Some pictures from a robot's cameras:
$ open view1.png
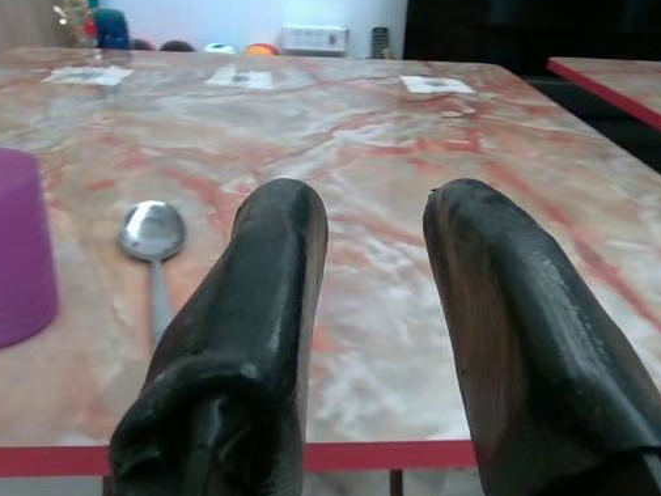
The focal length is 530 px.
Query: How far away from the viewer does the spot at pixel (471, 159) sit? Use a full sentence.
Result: The spot at pixel (471, 159) is at a depth of 20.5 inches.
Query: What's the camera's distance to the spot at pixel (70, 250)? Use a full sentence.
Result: The z-distance from the camera to the spot at pixel (70, 250) is 13.7 inches.
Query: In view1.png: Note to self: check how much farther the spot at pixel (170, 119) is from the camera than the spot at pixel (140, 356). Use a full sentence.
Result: Along the viewing axis, the spot at pixel (170, 119) lies beyond the spot at pixel (140, 356) by 13.5 inches.
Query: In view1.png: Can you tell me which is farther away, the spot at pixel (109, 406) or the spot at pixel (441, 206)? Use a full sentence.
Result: When the spot at pixel (109, 406) and the spot at pixel (441, 206) are compared by camera distance, the farther is the spot at pixel (109, 406).
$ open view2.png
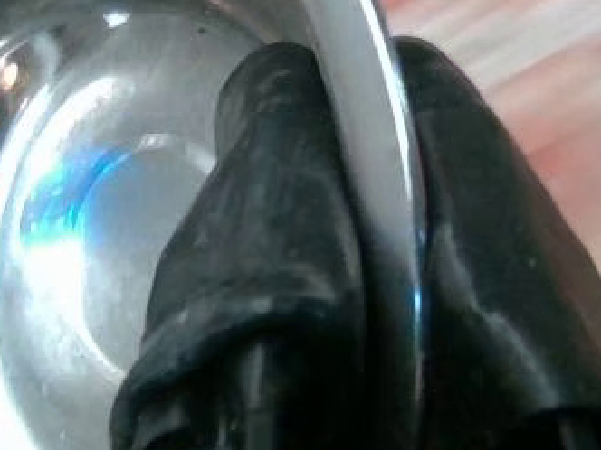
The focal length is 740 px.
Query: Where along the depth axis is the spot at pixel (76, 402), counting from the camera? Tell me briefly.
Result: The spot at pixel (76, 402) sits 5.4 inches from the camera.
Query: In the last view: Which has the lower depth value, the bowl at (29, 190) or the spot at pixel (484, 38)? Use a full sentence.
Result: From the camera's viewpoint, the closer of the bowl at (29, 190) and the spot at pixel (484, 38) is the bowl at (29, 190).
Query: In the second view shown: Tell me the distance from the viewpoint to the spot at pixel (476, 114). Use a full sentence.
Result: The spot at pixel (476, 114) has a depth from the camera of 2.5 inches.
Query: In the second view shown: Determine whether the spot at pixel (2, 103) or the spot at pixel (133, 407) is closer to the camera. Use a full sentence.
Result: Weighing the spot at pixel (2, 103) against the spot at pixel (133, 407) for camera distance, the nearer is the spot at pixel (133, 407).
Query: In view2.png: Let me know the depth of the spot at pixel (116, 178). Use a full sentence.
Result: In camera coordinates, the spot at pixel (116, 178) has a depth of 5.3 inches.
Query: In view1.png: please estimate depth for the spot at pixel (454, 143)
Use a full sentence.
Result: The spot at pixel (454, 143) lies at roughly 22.1 inches from the camera.
